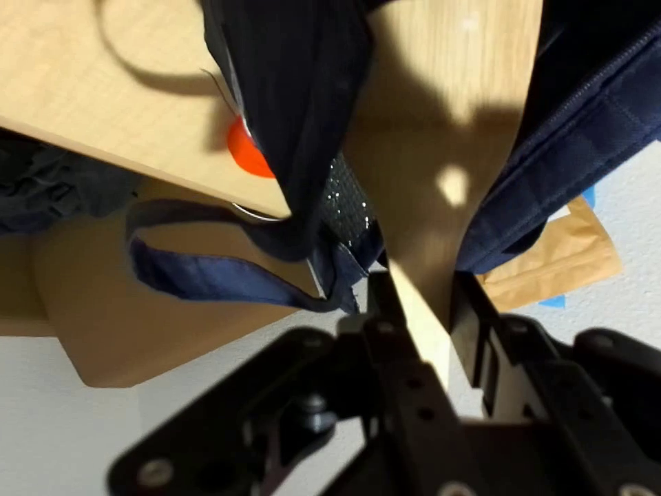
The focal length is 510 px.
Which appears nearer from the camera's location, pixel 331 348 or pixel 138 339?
pixel 331 348

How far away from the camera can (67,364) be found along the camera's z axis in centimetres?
121.2

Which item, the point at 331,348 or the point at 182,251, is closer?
the point at 331,348

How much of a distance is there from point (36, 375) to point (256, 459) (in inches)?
49.80

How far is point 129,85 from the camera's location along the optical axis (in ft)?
1.423

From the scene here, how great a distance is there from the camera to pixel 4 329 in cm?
108.6

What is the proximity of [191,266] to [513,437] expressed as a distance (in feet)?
0.666

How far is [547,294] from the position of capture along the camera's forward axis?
0.611 m

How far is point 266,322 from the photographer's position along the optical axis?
97.1 centimetres

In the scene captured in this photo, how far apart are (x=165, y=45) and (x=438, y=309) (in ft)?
1.124

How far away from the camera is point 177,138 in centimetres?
51.5

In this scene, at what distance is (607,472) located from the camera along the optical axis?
7.3 cm

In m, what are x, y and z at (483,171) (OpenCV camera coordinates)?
(0.049, -0.024, 0.161)

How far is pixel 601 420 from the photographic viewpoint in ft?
0.286

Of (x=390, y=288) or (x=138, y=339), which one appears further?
(x=138, y=339)

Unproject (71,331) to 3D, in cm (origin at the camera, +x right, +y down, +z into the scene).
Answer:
(-56.8, 18.2, 110.5)

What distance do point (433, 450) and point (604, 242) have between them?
1.958ft
